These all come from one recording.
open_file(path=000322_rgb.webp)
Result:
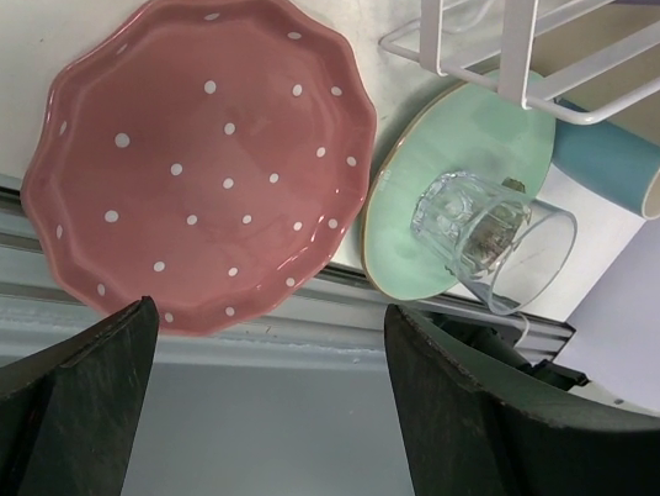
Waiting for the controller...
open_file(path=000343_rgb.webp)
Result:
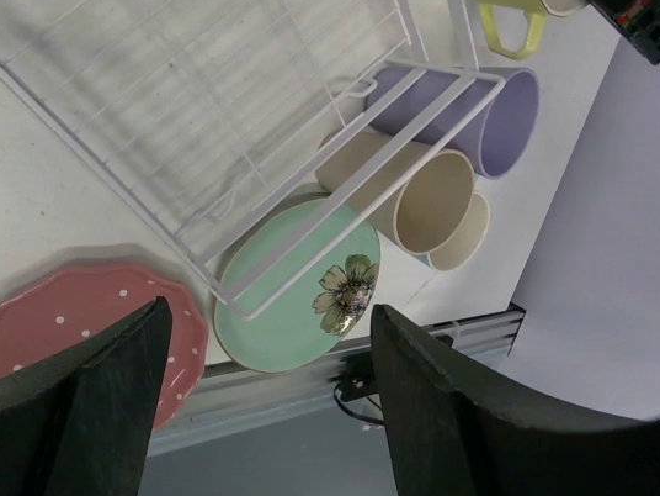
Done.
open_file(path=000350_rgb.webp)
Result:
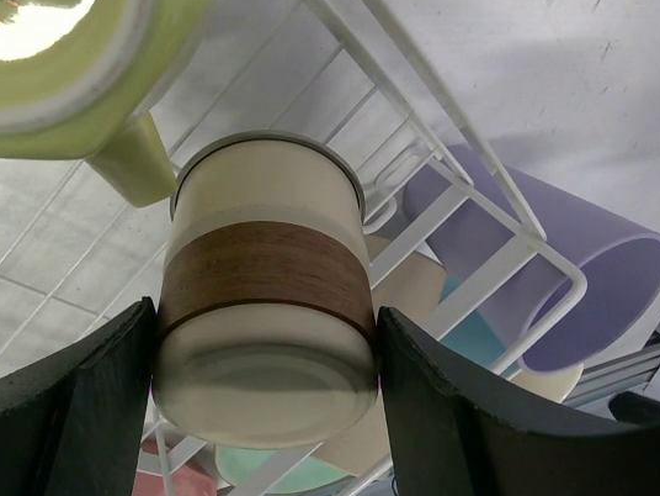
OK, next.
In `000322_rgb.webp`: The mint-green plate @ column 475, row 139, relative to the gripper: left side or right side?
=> Right
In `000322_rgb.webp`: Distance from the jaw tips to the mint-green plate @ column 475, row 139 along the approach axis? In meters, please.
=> 0.222 metres
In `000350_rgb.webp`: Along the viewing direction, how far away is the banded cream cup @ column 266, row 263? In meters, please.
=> 0.121 metres
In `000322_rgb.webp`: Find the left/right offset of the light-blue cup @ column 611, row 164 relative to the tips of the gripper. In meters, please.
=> 0.250 metres right
